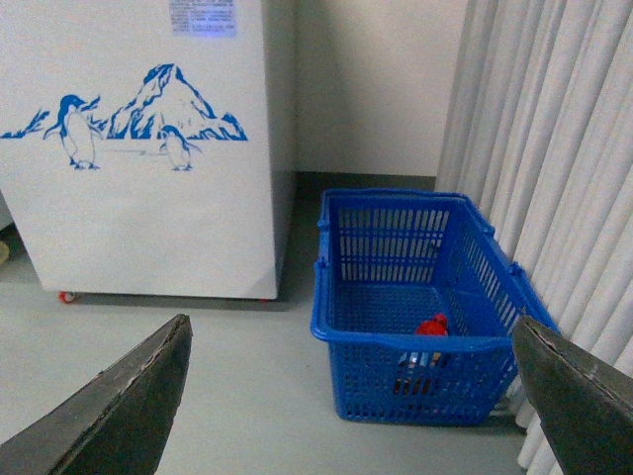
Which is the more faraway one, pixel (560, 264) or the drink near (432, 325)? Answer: the drink near (432, 325)
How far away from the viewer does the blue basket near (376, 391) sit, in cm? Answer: 63.9 centimetres
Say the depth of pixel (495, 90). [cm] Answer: 74.4 centimetres
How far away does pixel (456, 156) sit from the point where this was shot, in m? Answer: 0.971 metres
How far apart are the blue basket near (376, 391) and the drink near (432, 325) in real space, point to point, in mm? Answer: 225 millimetres
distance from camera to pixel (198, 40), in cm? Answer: 60.9 centimetres
